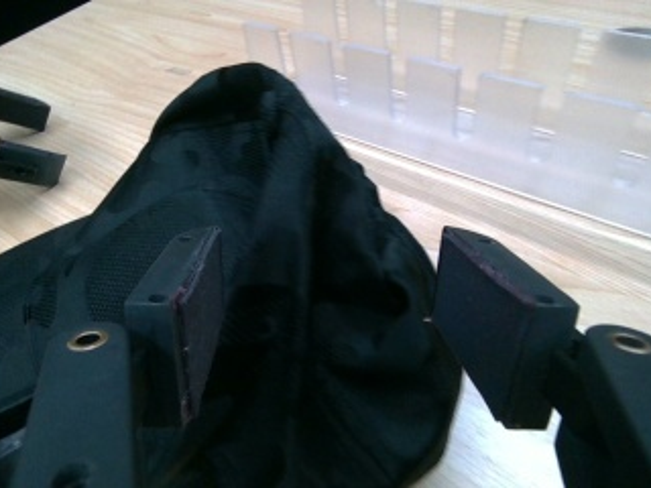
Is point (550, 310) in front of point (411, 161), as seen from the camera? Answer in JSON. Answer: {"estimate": true}
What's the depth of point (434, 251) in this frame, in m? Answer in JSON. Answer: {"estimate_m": 0.234}
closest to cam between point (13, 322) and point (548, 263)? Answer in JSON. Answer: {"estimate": "point (13, 322)"}
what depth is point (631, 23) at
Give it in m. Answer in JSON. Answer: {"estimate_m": 0.378}
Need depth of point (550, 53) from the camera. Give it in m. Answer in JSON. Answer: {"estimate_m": 0.258}
